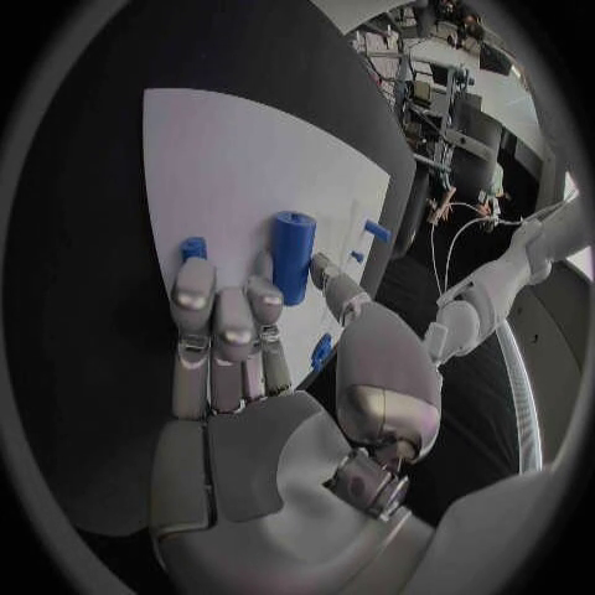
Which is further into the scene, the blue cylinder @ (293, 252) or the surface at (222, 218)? The blue cylinder @ (293, 252).
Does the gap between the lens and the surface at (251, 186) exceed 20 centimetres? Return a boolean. False
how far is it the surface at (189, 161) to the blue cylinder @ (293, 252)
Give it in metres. I get 0.086 metres.
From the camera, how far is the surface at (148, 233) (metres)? 0.070 metres from the camera.
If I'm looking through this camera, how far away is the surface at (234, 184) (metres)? 0.093 metres or so.
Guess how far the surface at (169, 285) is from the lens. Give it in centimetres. That's 8.7 centimetres.
